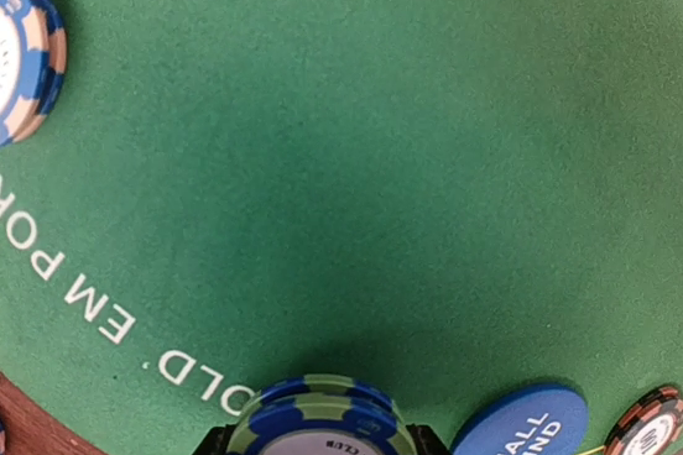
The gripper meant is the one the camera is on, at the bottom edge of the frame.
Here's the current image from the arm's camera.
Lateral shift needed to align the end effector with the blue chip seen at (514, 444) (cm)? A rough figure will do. 6 cm to the right
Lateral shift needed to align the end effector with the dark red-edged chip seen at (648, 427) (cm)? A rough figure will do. 12 cm to the right
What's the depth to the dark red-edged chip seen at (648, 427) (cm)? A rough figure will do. 11 cm
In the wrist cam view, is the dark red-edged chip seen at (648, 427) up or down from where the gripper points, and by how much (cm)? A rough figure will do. 2 cm down
